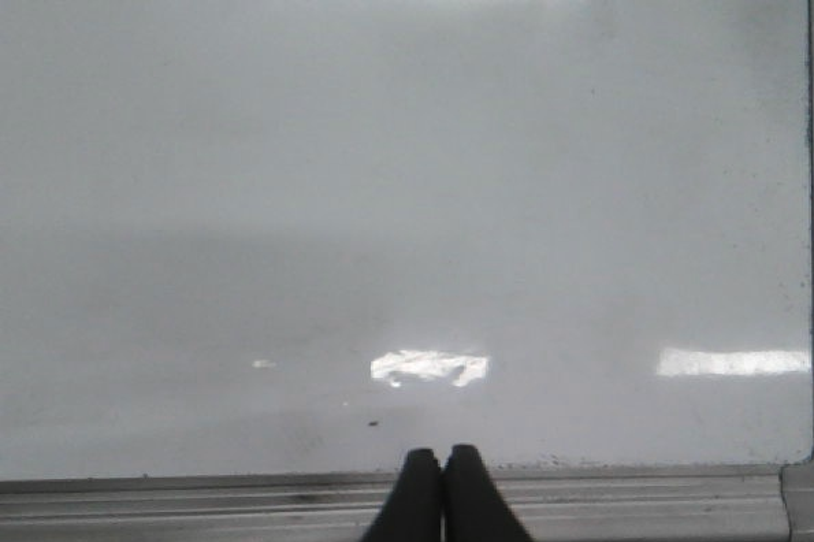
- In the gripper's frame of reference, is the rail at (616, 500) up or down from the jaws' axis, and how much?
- It's 3.3 cm down in the gripper's frame.
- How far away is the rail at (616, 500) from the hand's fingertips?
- The rail at (616, 500) is 7.0 cm away.
